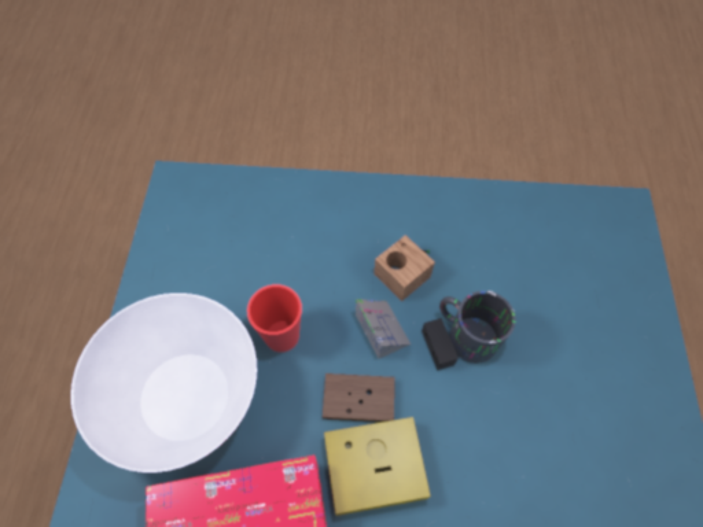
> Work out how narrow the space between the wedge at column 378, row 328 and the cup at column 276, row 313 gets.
0.082 meters
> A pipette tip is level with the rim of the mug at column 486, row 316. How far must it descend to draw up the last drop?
0.083 meters
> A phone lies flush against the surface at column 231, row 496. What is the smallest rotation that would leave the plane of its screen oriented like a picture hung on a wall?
90 deg
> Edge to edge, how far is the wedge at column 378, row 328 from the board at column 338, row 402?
0.029 meters
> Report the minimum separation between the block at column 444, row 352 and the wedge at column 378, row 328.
0.021 meters
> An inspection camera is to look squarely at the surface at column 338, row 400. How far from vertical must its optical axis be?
0 deg
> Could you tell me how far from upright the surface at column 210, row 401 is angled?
90 deg
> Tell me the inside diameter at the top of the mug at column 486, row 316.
0.068 meters
